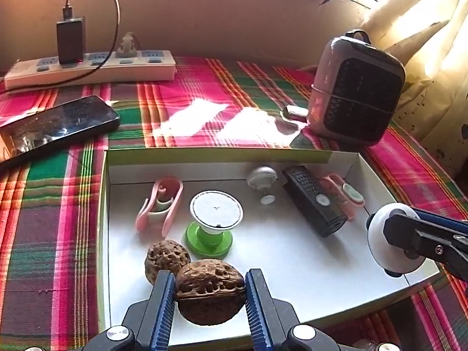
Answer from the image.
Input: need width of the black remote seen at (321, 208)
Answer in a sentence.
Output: To fit around the black remote seen at (321, 208), the fingers should spread 2.6 cm.
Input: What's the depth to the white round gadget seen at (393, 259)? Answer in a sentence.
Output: Measured from the camera, the white round gadget seen at (393, 259) is 14.1 cm away.
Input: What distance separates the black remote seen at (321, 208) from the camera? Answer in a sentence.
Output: The z-distance from the camera to the black remote seen at (321, 208) is 21.0 cm.
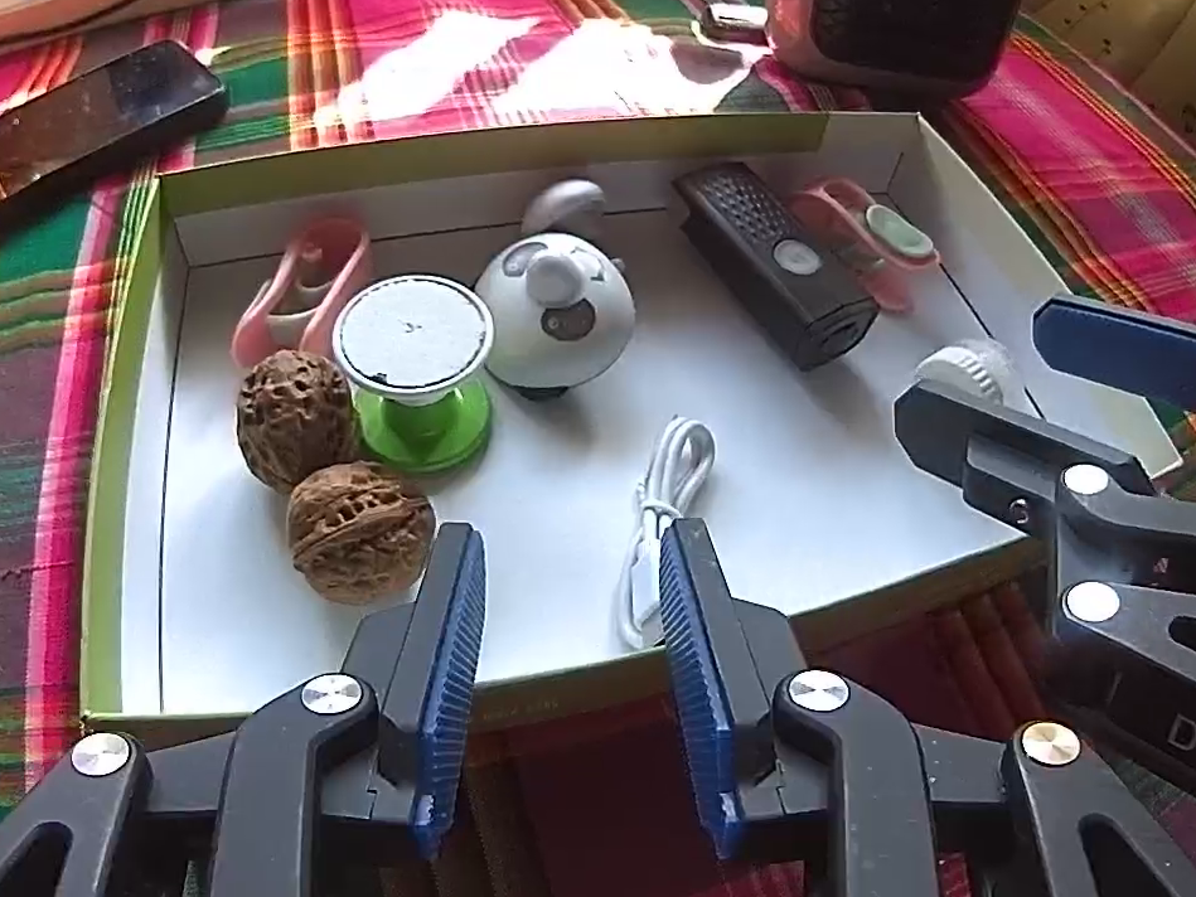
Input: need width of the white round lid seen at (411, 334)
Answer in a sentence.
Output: To fit around the white round lid seen at (411, 334), the fingers should spread 3.3 cm.
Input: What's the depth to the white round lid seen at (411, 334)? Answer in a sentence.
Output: Measured from the camera, the white round lid seen at (411, 334) is 15.8 cm away.
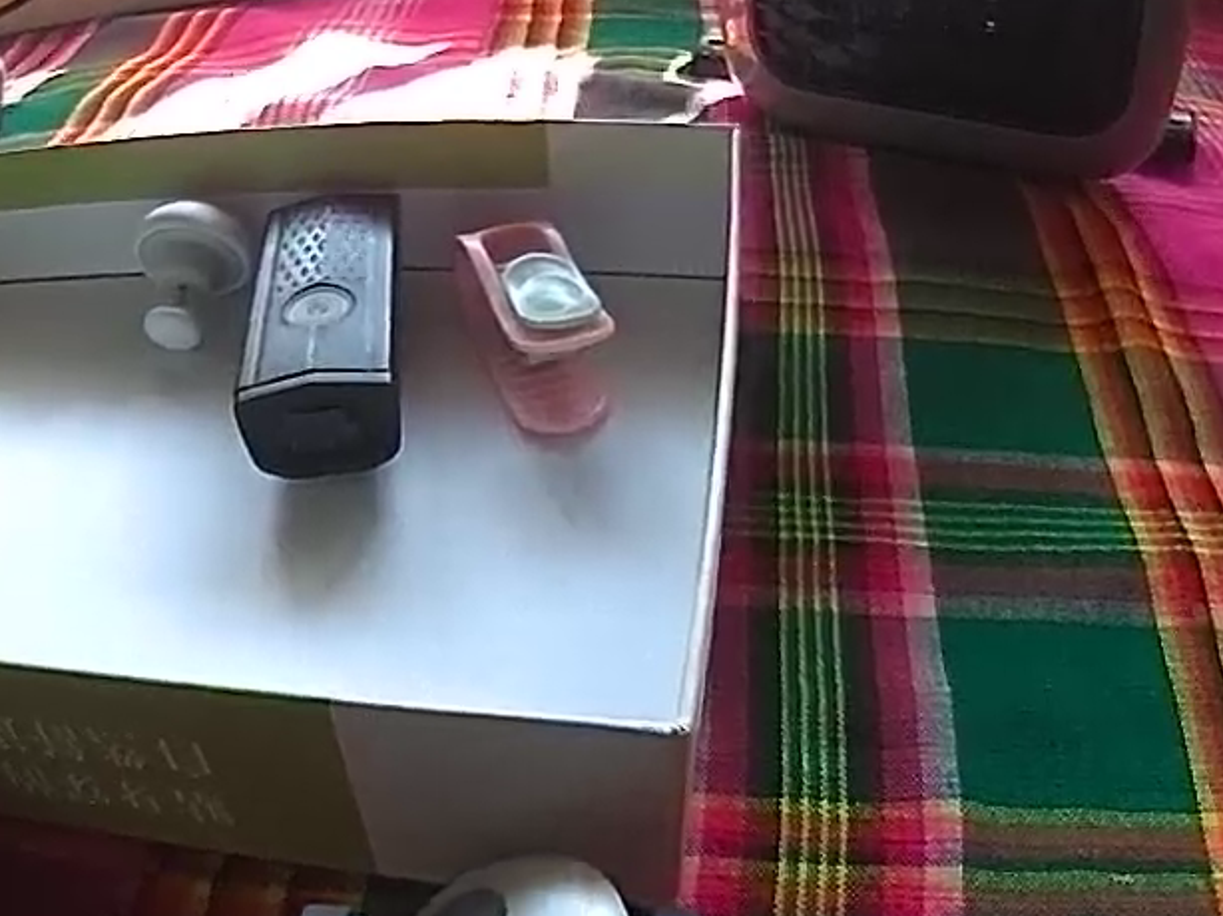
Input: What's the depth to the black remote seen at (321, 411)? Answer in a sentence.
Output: Measured from the camera, the black remote seen at (321, 411) is 19.2 cm away.
